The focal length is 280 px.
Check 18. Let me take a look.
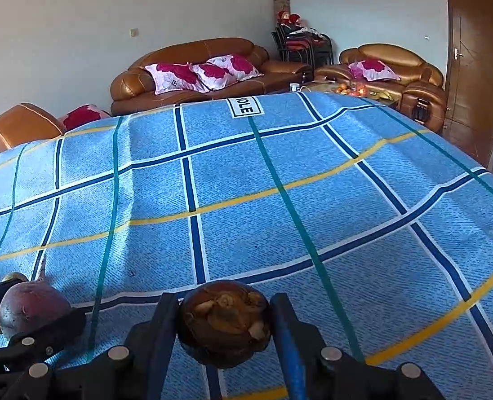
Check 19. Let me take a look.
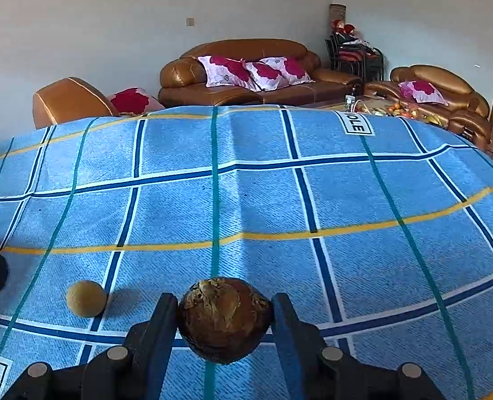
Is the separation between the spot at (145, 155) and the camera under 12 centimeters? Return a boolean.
False
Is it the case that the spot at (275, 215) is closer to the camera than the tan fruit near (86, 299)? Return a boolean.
False
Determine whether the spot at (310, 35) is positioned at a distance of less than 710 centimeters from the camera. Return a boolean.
True
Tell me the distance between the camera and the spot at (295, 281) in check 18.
16.9 centimeters.
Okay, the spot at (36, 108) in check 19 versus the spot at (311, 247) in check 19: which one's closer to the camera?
The spot at (311, 247) in check 19.
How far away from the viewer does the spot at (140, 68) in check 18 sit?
223.9 centimeters.
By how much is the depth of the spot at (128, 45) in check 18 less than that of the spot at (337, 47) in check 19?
98.7 centimeters.
